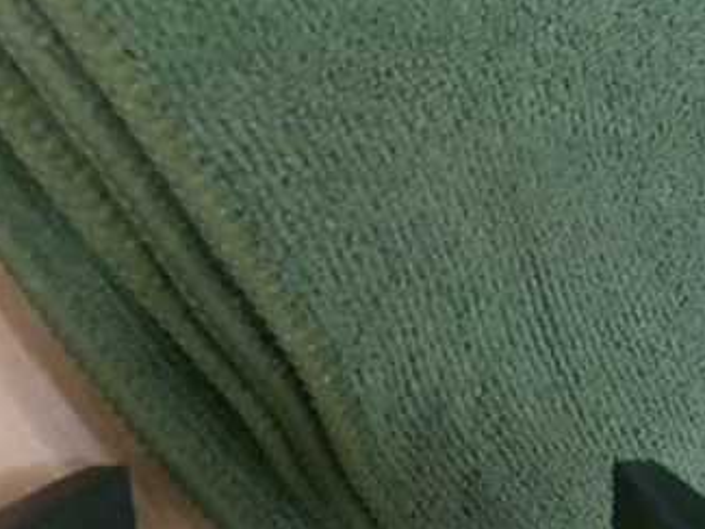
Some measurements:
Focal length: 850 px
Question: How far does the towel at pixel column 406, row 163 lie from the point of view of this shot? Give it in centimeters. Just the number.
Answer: 13.4

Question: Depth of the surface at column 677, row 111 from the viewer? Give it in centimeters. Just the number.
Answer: 16.6

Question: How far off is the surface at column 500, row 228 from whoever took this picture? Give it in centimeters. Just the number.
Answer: 14.1

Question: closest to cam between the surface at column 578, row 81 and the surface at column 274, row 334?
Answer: surface at column 274, row 334

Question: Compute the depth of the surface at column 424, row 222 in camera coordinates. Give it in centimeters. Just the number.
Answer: 13.4

